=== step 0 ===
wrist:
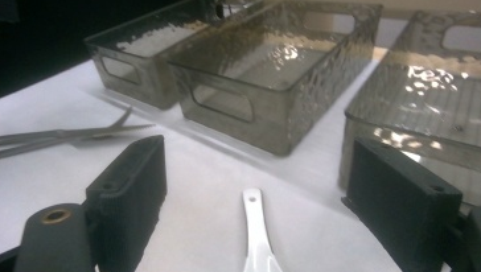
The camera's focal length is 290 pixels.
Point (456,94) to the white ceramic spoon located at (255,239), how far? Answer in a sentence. I get 30.2 centimetres.
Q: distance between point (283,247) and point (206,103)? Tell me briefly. About 17.5 centimetres, straight-line.
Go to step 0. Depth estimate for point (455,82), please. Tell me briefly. Looks like 36.3 centimetres.
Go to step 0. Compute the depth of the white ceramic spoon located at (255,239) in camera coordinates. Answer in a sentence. I'd estimate 21.2 centimetres.
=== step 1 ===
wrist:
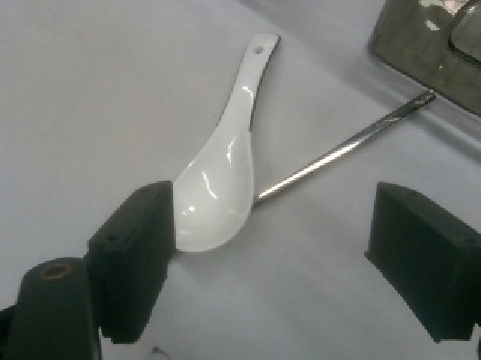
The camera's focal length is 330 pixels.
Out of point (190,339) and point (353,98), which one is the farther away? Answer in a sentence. That would be point (353,98).
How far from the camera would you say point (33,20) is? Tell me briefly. Maybe 21.3 centimetres.
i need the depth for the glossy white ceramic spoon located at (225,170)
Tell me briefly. Estimated at 16.4 centimetres.
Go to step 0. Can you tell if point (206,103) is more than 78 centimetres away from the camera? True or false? False
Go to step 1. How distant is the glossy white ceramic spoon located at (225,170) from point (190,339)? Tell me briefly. 8.3 centimetres
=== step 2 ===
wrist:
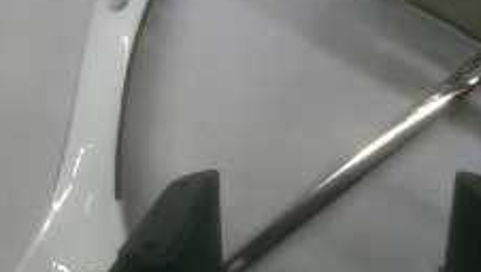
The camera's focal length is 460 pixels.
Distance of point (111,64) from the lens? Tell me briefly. 12.6 centimetres or so.
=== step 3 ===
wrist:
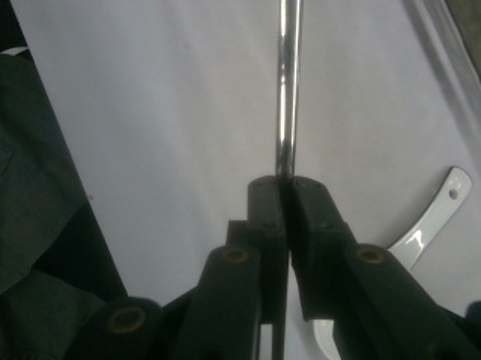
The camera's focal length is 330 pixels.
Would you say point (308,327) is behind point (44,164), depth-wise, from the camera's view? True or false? False
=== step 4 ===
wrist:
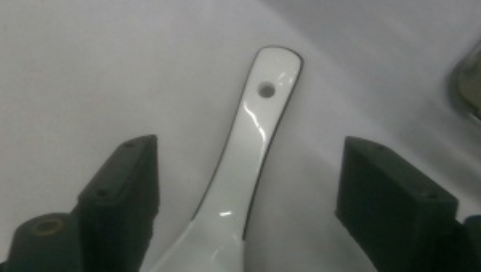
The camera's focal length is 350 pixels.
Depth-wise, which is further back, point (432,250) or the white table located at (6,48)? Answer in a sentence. It's the white table located at (6,48).
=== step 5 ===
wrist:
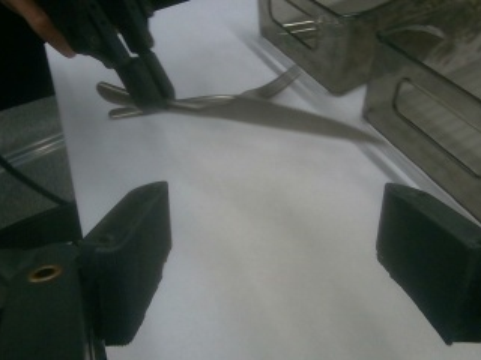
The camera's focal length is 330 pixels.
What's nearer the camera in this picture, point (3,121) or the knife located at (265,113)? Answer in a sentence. The knife located at (265,113) sits closer.
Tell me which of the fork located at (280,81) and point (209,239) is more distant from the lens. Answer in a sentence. The fork located at (280,81) is further.
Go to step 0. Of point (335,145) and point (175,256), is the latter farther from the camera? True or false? False
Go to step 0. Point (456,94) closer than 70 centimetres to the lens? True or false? True
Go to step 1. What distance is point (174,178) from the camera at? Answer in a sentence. That's 17.6 centimetres.
